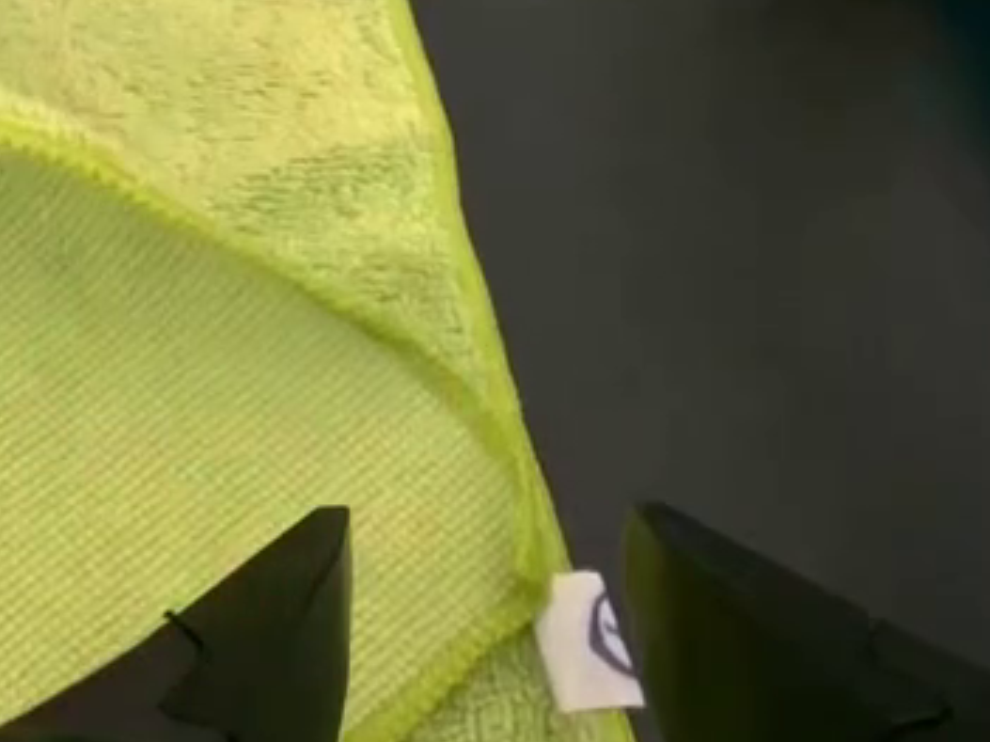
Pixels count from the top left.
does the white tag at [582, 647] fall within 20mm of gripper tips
no
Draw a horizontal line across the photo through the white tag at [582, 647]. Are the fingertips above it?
yes
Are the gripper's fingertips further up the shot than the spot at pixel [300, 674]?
yes
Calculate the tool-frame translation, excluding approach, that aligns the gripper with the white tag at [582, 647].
right 17mm, then down 30mm
